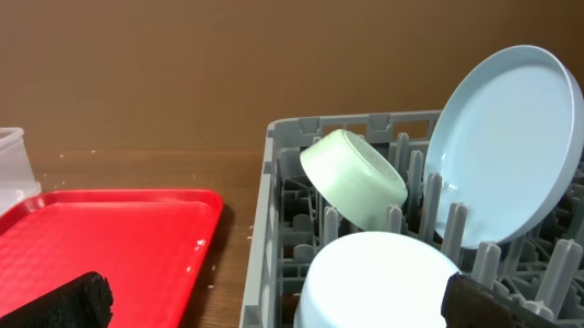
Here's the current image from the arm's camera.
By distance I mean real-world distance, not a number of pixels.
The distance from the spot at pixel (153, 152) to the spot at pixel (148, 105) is 3.5 in.
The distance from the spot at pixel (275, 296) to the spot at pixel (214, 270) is 3.7 in.
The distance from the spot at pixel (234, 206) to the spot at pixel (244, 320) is 11.3 in.
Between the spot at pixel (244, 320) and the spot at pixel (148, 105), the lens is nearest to the spot at pixel (244, 320).
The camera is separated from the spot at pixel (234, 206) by 18.9 in.
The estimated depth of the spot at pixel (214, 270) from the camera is 14.5 in.
